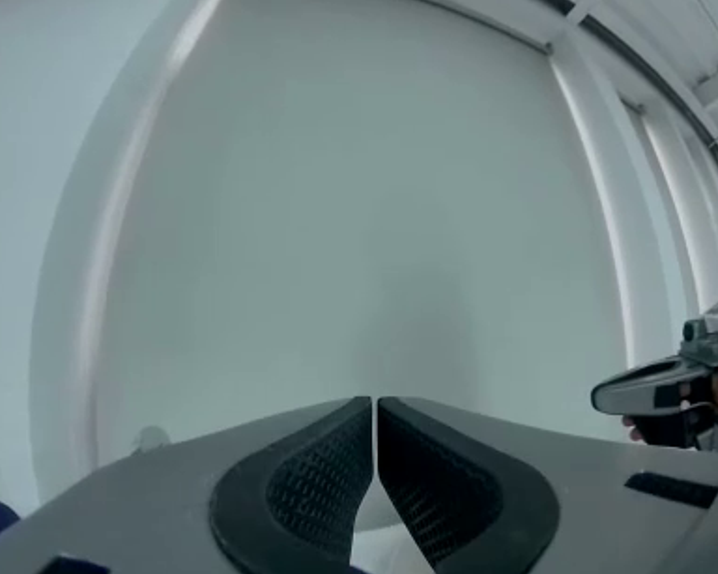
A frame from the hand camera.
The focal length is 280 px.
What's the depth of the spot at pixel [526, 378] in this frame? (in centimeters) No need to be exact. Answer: 64 centimeters or so.
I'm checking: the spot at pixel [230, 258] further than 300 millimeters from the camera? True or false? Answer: true
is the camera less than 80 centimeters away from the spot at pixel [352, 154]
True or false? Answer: true
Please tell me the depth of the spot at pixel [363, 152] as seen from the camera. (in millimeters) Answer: About 633 millimeters.
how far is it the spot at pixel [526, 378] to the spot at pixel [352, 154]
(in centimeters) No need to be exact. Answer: Close to 70 centimeters.
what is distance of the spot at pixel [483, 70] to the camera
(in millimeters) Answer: Estimated at 833 millimeters.
